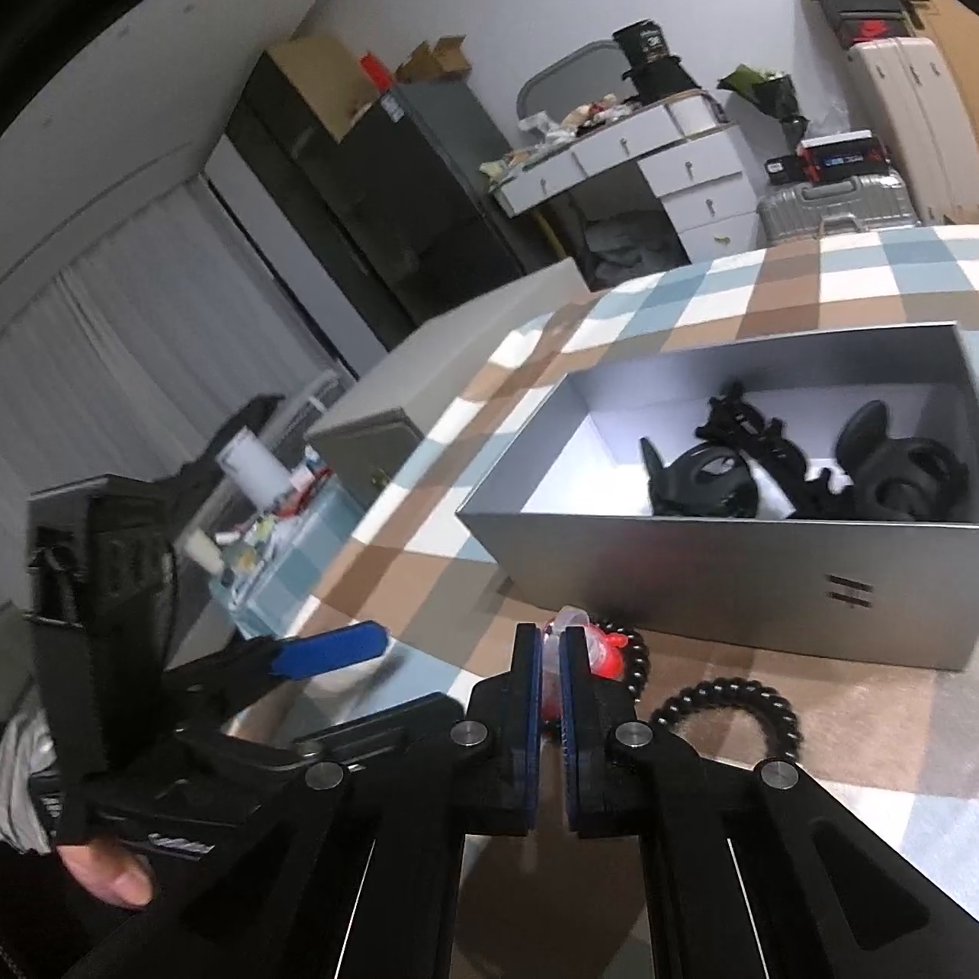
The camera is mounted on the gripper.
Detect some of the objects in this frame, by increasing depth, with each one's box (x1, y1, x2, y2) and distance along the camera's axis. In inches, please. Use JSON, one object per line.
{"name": "silver suitcase", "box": [758, 171, 919, 245], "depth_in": 33.0}
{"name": "white drawer cabinet", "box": [571, 105, 682, 176], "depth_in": 44.0}
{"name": "white drawer cabinet", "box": [640, 127, 746, 197], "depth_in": 44.1}
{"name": "white drawer cabinet", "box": [662, 173, 758, 233], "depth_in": 49.8}
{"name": "white drawer cabinet", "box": [679, 212, 761, 262], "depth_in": 51.8}
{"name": "white drawer cabinet", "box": [496, 152, 586, 216], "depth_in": 54.8}
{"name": "dark gray refrigerator", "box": [226, 55, 556, 348], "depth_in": 71.1}

